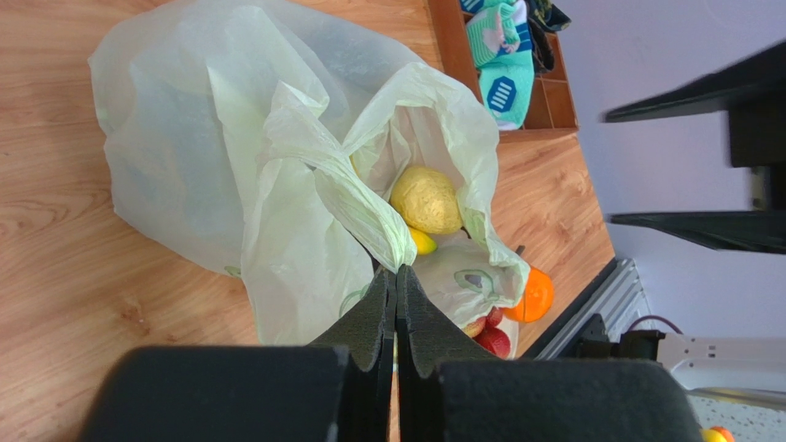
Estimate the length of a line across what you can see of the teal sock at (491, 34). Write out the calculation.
True size ≈ 6.5 cm
Edges: (469, 42), (515, 26)
Apparent size = sqrt((515 - 469)^2 + (42 - 26)^2) = 49 px
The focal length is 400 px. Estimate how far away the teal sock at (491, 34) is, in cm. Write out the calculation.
Depth = focal length * true size / apparent size = 400 * 6.5 / 49 = 53.1 cm
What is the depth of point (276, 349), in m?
0.035
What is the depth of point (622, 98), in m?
0.760
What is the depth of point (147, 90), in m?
0.239
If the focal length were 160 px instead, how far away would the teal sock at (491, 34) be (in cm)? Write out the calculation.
Depth = focal length * true size / apparent size = 160 * 6.5 / 49 = 21.2 cm
